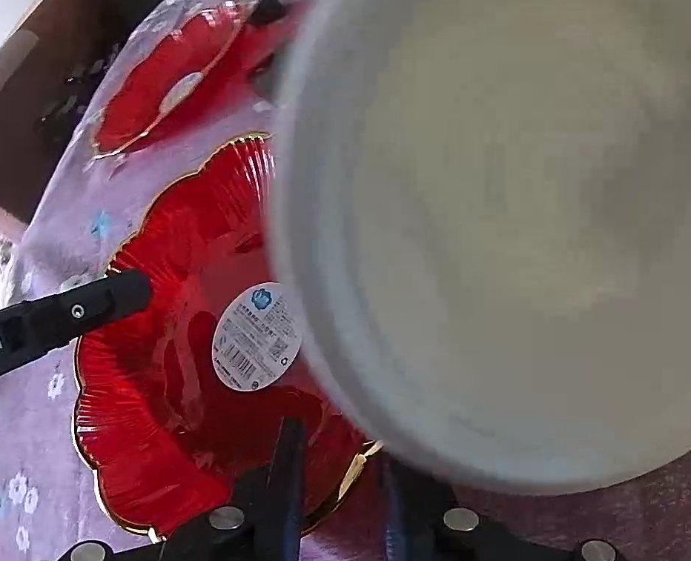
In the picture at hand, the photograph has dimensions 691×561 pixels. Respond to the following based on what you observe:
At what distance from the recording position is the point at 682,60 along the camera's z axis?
6.6 cm

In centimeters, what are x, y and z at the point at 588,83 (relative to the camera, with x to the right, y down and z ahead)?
(4.6, -3.8, 7.3)

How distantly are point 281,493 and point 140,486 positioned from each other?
0.301ft

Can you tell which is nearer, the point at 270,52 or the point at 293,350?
the point at 293,350

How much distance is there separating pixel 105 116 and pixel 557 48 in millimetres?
381

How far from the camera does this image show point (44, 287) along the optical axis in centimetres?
31.3

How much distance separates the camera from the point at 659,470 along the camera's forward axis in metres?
0.097

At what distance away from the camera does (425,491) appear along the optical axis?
0.086 m

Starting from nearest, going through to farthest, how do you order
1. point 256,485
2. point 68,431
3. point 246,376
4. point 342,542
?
point 256,485
point 342,542
point 246,376
point 68,431

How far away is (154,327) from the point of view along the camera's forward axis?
19.2 centimetres

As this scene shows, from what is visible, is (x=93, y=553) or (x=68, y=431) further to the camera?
(x=68, y=431)

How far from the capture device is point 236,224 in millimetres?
196

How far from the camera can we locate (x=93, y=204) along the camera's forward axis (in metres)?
0.332

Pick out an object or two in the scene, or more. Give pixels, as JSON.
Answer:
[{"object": "light foam bowl", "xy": [556, 214]}]

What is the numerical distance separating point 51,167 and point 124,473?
134.8 centimetres

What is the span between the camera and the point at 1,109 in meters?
0.980

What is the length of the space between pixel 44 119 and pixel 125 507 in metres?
1.385

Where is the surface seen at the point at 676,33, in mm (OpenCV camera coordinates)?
(66, -51, 63)
